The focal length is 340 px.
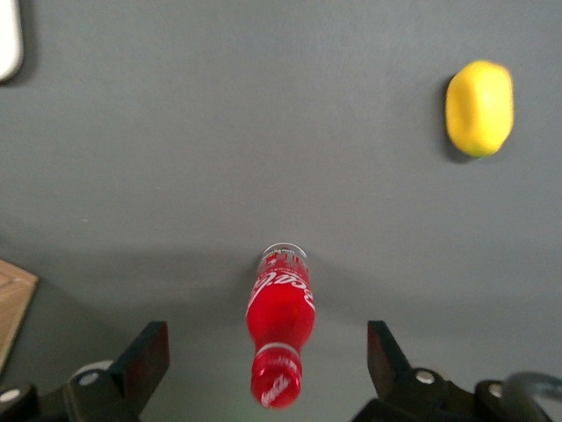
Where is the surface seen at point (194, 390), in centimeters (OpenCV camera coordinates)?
(-10.2, 20.3, 38.1)

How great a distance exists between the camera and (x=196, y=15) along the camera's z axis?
30.8 cm

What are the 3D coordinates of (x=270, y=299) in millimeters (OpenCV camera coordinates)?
(-9, 55, 213)

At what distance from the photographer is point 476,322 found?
1.217 feet

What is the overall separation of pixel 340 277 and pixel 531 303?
215mm

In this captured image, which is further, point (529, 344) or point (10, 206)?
point (529, 344)

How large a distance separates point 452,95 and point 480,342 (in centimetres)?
27.0

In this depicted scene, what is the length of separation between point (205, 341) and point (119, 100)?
26.3 centimetres

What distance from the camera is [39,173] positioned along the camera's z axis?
333mm

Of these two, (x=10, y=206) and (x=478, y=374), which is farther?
(x=478, y=374)

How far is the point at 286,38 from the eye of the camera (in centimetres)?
31.3

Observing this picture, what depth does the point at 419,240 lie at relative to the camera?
352 millimetres

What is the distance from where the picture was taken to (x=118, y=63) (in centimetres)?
31.5

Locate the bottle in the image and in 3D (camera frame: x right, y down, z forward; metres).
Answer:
(281, 324), at (-0.002, 0.066, 0.197)

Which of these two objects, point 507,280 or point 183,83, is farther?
point 507,280

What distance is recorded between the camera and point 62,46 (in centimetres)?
31.1

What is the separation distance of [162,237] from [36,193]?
132 mm

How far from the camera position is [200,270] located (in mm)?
354
